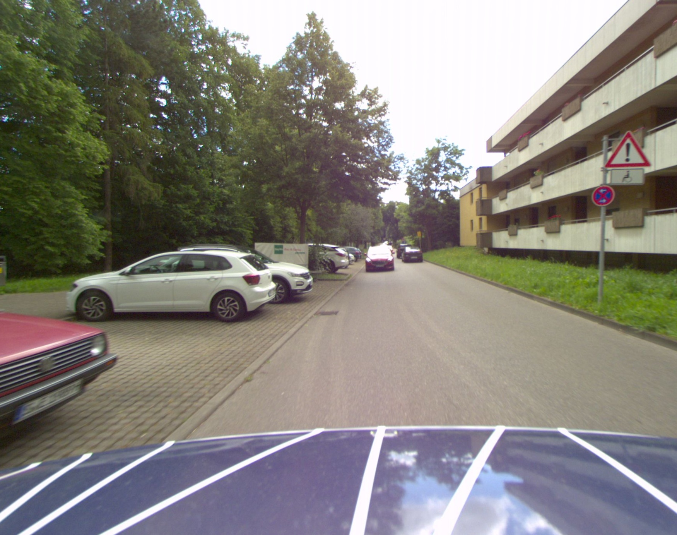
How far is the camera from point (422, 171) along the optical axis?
137ft

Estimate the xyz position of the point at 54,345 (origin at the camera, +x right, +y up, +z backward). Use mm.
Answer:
(-2487, -678, -3538)

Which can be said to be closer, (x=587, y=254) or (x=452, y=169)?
(x=587, y=254)

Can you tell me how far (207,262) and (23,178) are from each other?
14.1 meters

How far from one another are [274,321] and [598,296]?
7.13 metres

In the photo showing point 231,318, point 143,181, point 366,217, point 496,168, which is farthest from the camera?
point 366,217

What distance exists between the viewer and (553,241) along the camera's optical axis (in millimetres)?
17277

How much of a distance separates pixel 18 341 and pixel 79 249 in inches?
771

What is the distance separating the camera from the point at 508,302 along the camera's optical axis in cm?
940

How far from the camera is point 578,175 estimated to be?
14.7 metres

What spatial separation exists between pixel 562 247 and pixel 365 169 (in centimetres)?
1062

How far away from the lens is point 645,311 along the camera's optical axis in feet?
19.1

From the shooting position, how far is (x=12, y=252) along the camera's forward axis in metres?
18.7

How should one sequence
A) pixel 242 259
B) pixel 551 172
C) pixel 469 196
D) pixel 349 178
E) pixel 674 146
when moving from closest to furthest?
pixel 242 259 → pixel 674 146 → pixel 349 178 → pixel 551 172 → pixel 469 196

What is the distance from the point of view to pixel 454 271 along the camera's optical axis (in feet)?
63.3

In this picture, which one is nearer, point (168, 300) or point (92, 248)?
point (168, 300)

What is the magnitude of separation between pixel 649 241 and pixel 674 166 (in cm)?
253

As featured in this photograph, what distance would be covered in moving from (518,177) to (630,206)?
509 inches

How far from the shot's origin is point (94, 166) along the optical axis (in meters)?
17.3

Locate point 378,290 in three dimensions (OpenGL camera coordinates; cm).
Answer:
(162, -86, -1325)

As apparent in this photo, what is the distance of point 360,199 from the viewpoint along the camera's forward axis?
54.2 feet

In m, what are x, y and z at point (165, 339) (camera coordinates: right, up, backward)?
(-3.03, -1.27, -6.87)

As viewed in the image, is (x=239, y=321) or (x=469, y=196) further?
(x=469, y=196)
